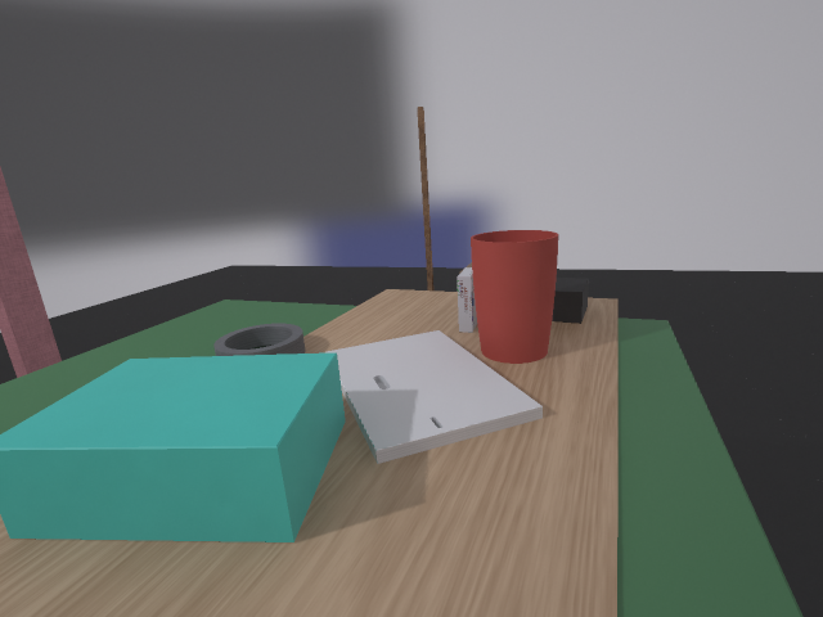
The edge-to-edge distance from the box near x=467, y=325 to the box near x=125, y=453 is 22.8cm.
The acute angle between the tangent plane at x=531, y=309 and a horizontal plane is 86 deg.
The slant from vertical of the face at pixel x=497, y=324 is 5 deg.
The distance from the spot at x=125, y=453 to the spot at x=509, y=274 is 32.7cm.
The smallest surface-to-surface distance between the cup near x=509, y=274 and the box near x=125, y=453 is 17.0cm.
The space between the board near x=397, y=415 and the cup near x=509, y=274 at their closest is 2.0cm.
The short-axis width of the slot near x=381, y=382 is 1.0cm.
